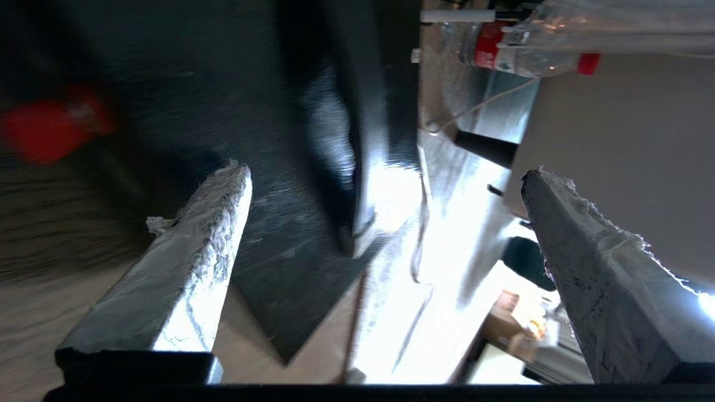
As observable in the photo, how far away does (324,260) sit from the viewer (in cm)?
21.3

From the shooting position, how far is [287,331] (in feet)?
0.698

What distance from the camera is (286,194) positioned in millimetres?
171

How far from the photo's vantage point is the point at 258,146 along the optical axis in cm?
14.9

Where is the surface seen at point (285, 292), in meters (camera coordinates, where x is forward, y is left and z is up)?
(0.199, 0.040, -0.049)

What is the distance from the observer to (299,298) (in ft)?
0.691

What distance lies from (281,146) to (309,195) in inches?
1.31

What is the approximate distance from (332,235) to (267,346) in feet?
0.241

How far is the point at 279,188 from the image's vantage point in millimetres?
167

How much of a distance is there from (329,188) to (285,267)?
47 mm

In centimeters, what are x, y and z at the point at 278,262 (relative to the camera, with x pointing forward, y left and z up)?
(18.6, 4.1, -3.0)

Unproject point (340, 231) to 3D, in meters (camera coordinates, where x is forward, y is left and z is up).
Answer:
(0.212, 0.010, -0.016)

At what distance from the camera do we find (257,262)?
17.5 centimetres

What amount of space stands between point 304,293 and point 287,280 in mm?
21

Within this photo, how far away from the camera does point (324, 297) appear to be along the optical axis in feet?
0.749

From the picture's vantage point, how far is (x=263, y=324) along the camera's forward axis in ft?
0.638

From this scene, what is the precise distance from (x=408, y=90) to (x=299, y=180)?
0.307ft
